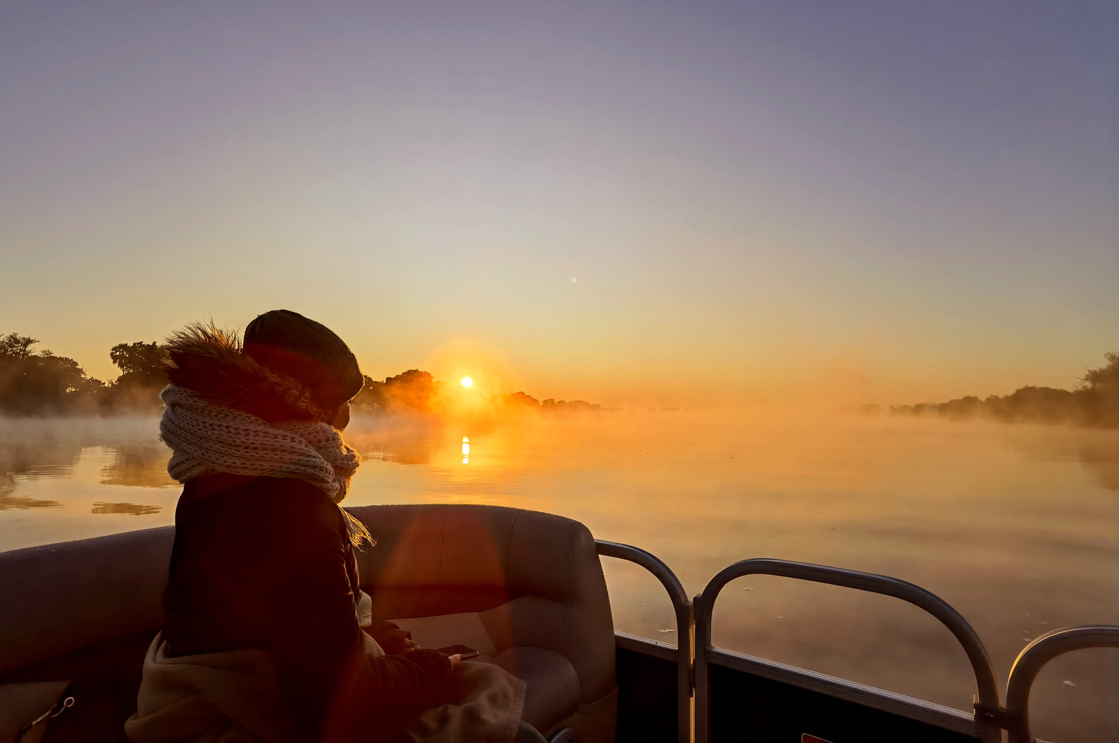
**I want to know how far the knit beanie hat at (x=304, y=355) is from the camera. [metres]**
Roughly 1.295 metres from the viewpoint.

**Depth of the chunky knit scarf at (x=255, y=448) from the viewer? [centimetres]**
117.3 centimetres from the camera.

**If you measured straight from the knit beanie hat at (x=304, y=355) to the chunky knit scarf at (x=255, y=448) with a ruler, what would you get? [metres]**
approx 0.198 metres

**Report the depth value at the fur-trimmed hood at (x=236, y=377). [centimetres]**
It's roughly 121.4 centimetres from the lens.

